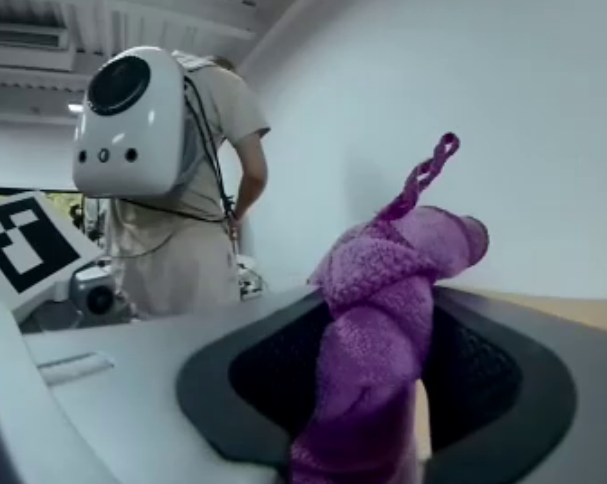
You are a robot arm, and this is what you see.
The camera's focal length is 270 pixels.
| the surface at (340, 226) camera range | 4.8 ft |
| the cloth seen at (371, 369) camera range | 0.3 ft |
| the surface at (546, 114) camera range | 1.7 ft |
| the surface at (239, 60) camera range | 8.1 ft |
| the surface at (291, 123) camera range | 5.9 ft |
